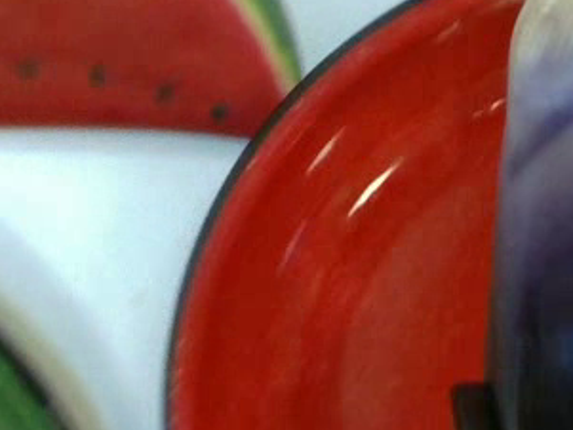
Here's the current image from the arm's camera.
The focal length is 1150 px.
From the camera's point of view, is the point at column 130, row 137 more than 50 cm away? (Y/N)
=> N
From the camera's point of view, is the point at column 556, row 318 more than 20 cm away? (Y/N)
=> N
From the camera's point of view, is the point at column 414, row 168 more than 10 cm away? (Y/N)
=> Y
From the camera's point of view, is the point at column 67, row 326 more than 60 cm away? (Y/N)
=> N
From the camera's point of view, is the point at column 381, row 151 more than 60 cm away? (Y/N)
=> N
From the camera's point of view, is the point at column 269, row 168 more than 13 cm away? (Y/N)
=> Y
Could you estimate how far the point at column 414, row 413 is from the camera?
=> roughly 31.3 cm
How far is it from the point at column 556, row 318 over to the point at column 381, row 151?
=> roughly 16.4 cm
